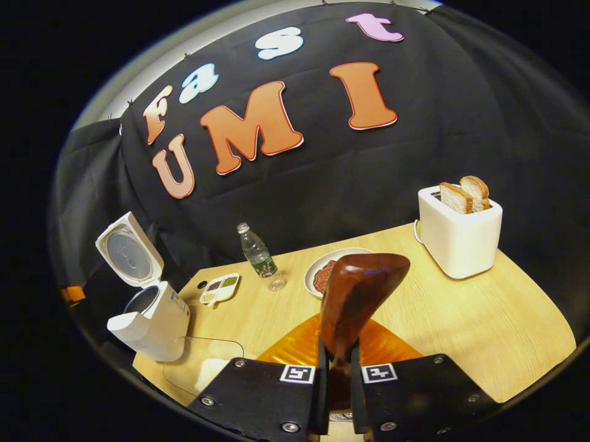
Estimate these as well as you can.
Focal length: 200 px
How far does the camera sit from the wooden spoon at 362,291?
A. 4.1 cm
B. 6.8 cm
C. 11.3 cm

B

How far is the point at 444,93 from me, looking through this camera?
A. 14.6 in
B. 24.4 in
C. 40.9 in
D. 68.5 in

A

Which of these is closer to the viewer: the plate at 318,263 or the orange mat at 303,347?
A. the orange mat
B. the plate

A

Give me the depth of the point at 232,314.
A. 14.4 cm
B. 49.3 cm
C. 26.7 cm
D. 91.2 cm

B

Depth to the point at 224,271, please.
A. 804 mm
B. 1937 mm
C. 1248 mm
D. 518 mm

A

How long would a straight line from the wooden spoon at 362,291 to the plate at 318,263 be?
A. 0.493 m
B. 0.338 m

A

